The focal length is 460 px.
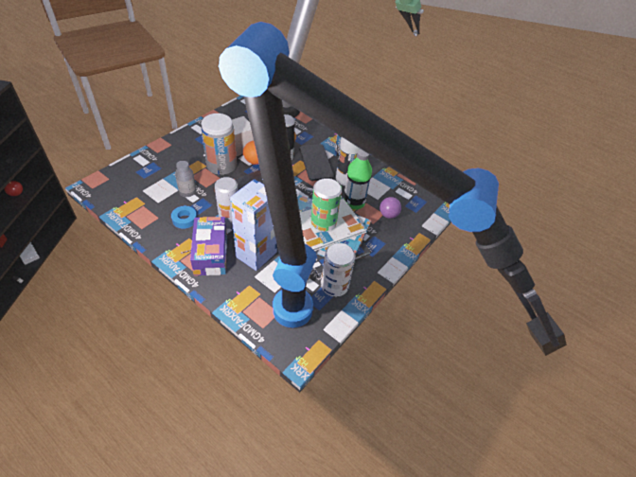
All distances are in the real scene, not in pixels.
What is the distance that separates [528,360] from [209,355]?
1277mm

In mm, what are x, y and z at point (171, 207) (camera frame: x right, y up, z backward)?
(-384, 81, -1205)

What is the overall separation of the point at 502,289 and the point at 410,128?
1.217 meters

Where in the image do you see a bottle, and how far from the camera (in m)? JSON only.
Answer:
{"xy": [185, 180], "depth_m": 1.187}

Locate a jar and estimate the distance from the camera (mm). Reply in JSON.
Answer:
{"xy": [219, 144], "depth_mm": 1212}

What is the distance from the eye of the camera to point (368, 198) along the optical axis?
4.204 ft

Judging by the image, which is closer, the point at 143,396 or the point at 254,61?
the point at 254,61

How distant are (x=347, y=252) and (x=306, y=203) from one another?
26.3 centimetres

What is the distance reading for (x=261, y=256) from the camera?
1075mm

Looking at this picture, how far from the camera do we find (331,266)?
0.976m

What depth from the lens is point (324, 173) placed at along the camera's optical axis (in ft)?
4.340

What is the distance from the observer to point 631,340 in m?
1.940

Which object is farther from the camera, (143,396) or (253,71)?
(143,396)

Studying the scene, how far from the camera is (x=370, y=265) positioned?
112.7 cm

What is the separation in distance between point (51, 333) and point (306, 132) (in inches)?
49.56

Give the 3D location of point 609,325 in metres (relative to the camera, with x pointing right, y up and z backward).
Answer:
(1.280, -0.379, -1.983)

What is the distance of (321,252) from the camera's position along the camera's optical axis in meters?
1.114

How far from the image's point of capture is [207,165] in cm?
128.7

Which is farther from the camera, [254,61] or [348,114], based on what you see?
[348,114]
